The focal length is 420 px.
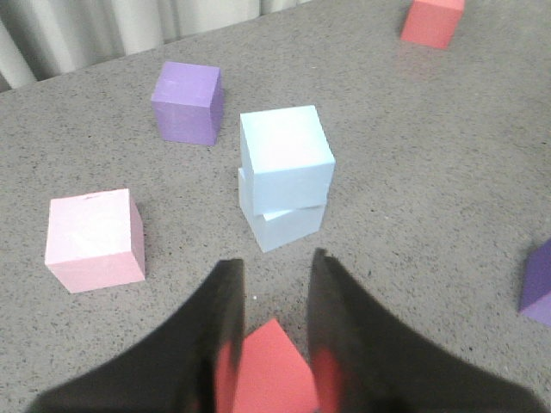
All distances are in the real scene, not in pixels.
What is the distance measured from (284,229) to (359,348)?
297 mm

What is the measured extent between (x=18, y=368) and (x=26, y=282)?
7.2cm

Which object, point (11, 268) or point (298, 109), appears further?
point (11, 268)

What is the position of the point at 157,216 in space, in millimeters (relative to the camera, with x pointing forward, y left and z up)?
(411, 115, -28)

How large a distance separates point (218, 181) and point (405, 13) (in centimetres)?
39.7

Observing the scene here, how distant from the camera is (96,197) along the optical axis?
0.35m

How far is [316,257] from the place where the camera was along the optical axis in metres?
0.12

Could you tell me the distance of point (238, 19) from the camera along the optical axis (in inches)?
23.41

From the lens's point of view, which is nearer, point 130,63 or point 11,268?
point 11,268

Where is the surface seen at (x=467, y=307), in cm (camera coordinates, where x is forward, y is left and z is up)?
(37.2, -16.8, -10.5)

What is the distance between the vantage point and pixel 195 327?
79 millimetres

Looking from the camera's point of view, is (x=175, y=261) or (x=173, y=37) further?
(x=173, y=37)

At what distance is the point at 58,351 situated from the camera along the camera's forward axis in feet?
1.10

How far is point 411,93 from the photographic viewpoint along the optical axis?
52.6 centimetres

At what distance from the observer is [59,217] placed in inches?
13.29

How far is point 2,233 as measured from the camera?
39.3cm

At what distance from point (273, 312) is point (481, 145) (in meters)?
0.31
